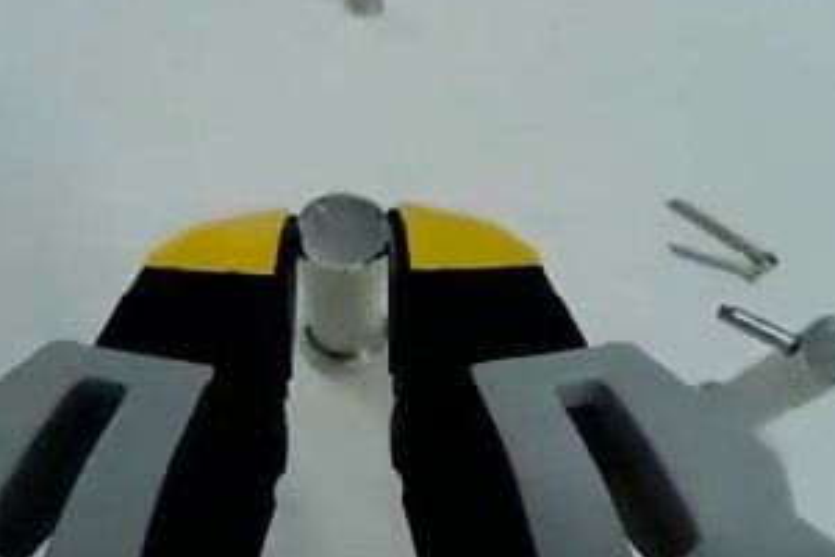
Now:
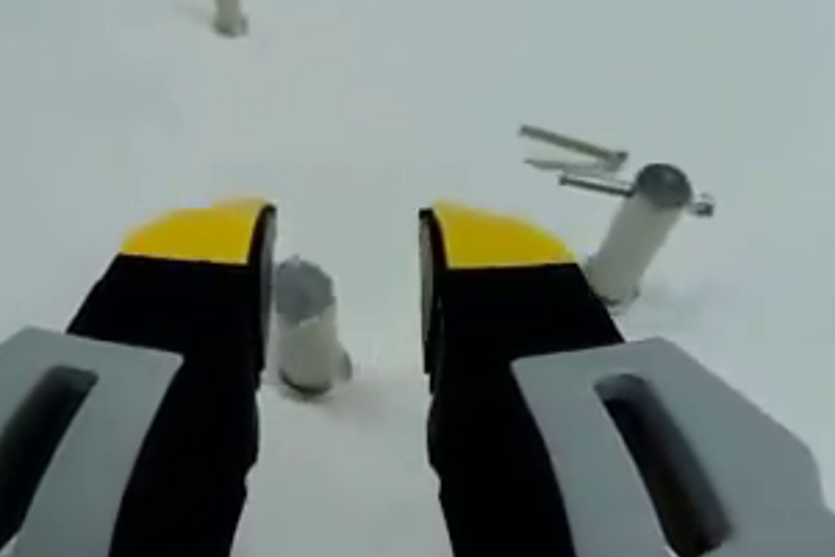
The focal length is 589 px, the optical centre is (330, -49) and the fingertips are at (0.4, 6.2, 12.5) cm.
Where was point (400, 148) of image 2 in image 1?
[526, 181]
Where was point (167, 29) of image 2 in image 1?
out of view
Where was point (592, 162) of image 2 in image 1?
[741, 262]
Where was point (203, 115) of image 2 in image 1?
[309, 103]
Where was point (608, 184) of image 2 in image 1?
[767, 328]
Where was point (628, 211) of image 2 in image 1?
[780, 363]
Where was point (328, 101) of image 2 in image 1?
[458, 117]
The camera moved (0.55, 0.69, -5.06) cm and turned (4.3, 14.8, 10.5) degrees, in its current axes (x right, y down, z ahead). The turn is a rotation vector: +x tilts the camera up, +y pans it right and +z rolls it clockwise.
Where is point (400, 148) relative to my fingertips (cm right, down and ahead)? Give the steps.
Match in image 1: (526, 181)
Lens distortion: too large to triangulate
Depth ≈ 24.9 cm
Right of the camera ≈ 3.1 cm
Down from the camera ≈ 8.7 cm
Offset = (right, down, depth) - fingertips = (3.1, 8.7, 24.9) - (0.4, 6.2, 12.5) = (2.7, 2.5, 12.4) cm
Would closing now pinch that exact spot? no
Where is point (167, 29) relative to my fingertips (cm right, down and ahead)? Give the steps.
Match in image 1: out of view, so can't triangulate
Depth ≈ 33.3 cm
Right of the camera ≈ -9.5 cm
Down from the camera ≈ 4.5 cm
Offset = (right, down, depth) - fingertips = (-9.5, 4.5, 33.3) - (0.4, 6.2, 12.5) = (-9.9, -1.7, 20.8) cm
Would closing now pinch that exact spot? no
